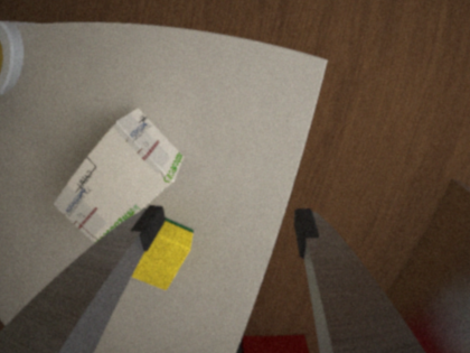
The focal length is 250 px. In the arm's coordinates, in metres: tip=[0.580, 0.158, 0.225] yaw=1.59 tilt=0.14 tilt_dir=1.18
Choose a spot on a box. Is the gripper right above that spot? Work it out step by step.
Box: pixel (119, 176)
Going straight down, the gripper lands at: (227, 130)
Error right in the picture ≈ -0.094 m
Error up in the picture ≈ -0.019 m
Picture right, in the arm's axes = (cos(yaw), sin(yaw)) = (cos(1.59), sin(1.59)) = (-0.019, 1.000)
Picture up, in the arm's axes = (-sin(yaw), cos(yaw)) = (-1.000, -0.019)
Move = error right × picture right + error up × picture up = -0.094 × (-0.019, 1.000) + (-0.019) × (-1.000, -0.019) = (0.021, -0.094) m
New position = tip + move = (0.580, 0.158) + (0.021, -0.094) = (0.601, 0.064) m
Distance to move = √(0.021² + (-0.094)²) = 0.096 m
Lined up (within 0.02 m)? 0.096 ≥ 0.02, so no
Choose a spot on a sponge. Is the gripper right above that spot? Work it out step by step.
Sponge: pixel (165, 254)
Going straight down, the gripper lands at: (227, 130)
Error right in the picture ≈ -0.077 m
Error up in the picture ≈ -0.126 m
Picture right, in the arm's axes = (cos(yaw), sin(yaw)) = (cos(1.59), sin(1.59)) = (-0.019, 1.000)
Picture up, in the arm's axes = (-sin(yaw), cos(yaw)) = (-1.000, -0.019)
Move = error right × picture right + error up × picture up = -0.077 × (-0.019, 1.000) + (-0.126) × (-1.000, -0.019) = (0.127, -0.075) m
New position = tip + move = (0.580, 0.158) + (0.127, -0.075) = (0.707, 0.083) m
Distance to move = √(0.127² + (-0.075)²) = 0.147 m
Lined up (within 0.02 m)? 0.147 ≥ 0.02, so no
